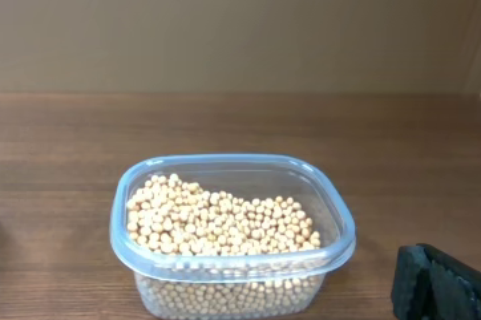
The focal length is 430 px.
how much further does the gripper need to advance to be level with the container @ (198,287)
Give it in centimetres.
12.1 cm
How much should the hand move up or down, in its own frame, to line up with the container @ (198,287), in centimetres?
down by 13.9 cm
